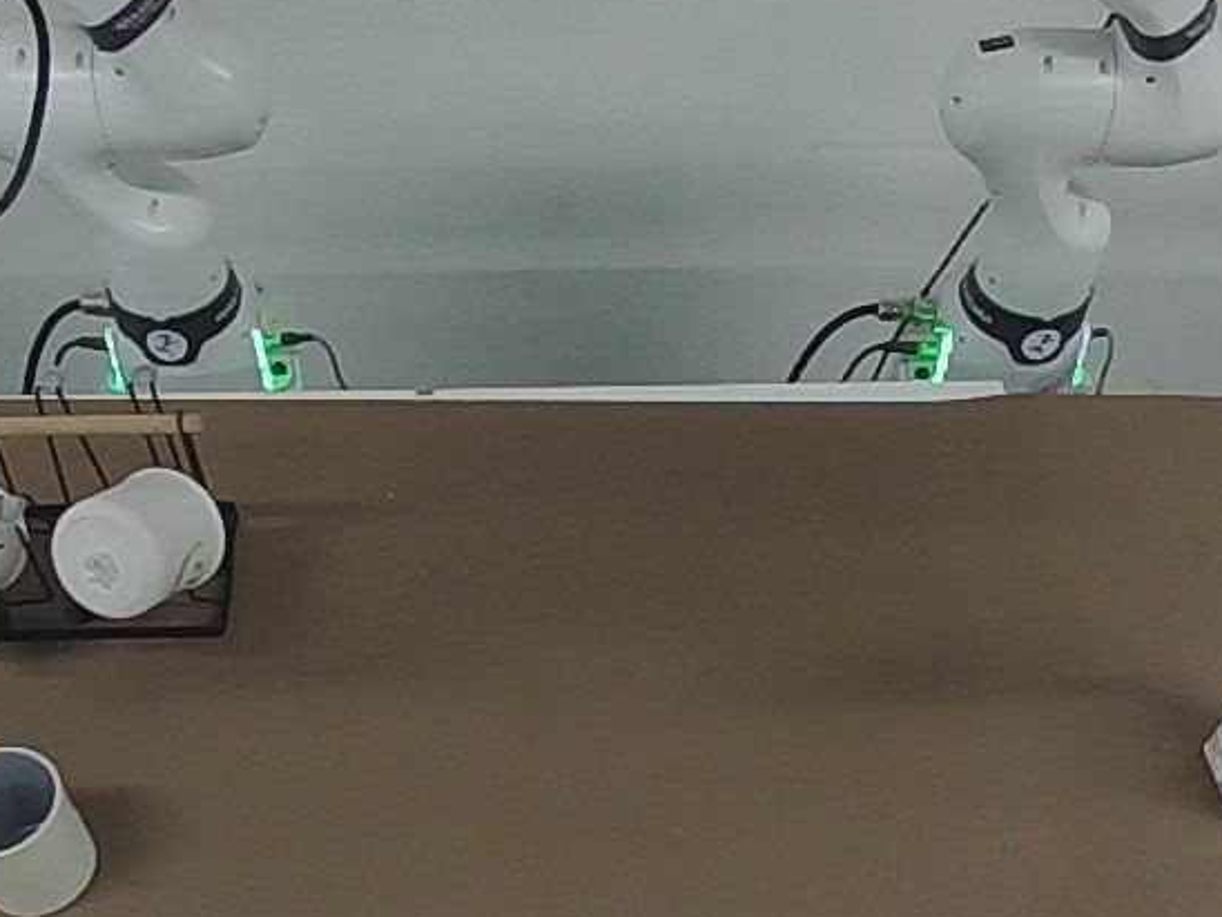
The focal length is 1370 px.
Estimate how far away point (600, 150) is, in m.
1.751
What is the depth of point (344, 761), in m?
1.019
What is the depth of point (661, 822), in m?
0.995
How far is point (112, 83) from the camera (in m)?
1.075
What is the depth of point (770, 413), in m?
1.244
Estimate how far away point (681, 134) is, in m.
1.735
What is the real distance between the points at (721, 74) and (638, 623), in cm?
89.5
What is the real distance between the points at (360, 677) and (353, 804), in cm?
11.5
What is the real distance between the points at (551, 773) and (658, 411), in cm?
39.5
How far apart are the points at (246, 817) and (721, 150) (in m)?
1.158
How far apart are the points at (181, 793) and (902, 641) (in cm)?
56.7
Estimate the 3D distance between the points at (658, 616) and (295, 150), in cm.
97.4
